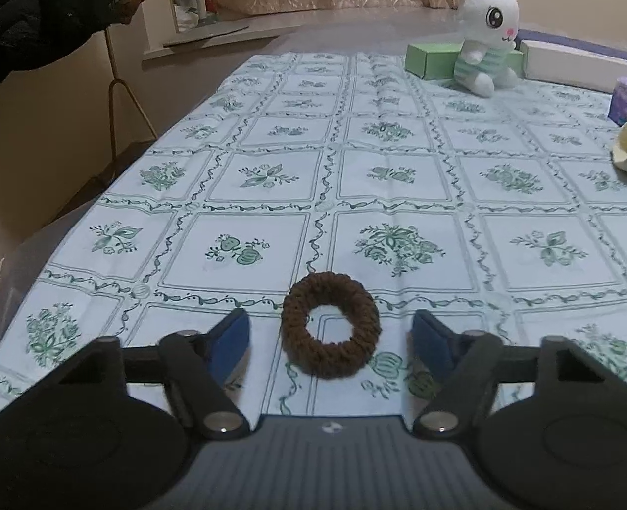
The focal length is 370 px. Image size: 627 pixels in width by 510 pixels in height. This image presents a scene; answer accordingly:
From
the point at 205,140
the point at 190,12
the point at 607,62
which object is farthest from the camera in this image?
the point at 190,12

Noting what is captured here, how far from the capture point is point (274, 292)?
19.9 cm

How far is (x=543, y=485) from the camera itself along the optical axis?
4.0 centimetres

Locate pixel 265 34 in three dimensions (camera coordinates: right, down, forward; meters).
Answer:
(-0.189, -0.821, 1.205)

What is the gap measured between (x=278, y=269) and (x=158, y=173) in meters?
0.17

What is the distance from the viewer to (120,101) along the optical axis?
124.3 centimetres

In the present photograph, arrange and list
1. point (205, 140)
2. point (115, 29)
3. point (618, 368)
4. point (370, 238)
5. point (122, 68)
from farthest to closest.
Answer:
point (122, 68) → point (115, 29) → point (205, 140) → point (370, 238) → point (618, 368)

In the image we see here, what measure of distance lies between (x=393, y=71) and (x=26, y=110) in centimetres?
107.5

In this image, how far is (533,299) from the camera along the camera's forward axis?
0.17 m

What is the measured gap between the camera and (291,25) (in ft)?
4.07

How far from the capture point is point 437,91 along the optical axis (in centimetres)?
43.0

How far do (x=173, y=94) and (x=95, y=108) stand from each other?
0.37 metres

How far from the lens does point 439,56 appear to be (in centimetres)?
45.9

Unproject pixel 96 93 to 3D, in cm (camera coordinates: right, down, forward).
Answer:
(-81.4, -57.5, 110.1)

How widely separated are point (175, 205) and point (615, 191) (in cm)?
36.9

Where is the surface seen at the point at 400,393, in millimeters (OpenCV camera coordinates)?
(36, 59, 147)

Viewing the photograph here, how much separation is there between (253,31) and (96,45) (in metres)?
0.61

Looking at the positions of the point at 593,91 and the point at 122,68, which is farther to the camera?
the point at 122,68

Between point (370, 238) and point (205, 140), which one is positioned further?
point (205, 140)

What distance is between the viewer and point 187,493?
4.5 cm

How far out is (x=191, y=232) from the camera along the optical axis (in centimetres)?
24.5

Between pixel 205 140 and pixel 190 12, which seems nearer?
pixel 205 140

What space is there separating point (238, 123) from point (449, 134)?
0.22m
